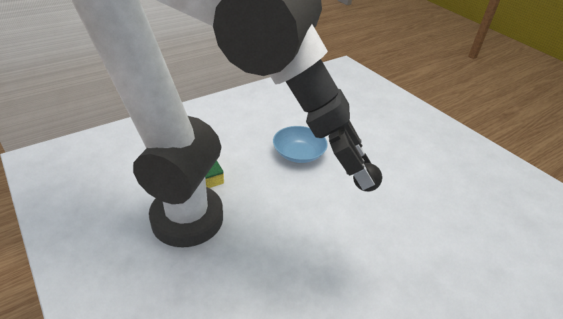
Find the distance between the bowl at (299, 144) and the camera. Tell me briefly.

0.944 m or so.

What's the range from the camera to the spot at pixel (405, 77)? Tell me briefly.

2.790 m from the camera.

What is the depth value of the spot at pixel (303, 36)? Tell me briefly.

Roughly 0.451 m.

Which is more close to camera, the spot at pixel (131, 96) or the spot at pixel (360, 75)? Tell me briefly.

The spot at pixel (131, 96) is nearer.

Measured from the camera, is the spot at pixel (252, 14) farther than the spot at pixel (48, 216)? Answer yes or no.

No

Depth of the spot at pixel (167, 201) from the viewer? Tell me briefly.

Estimated at 0.643 m.

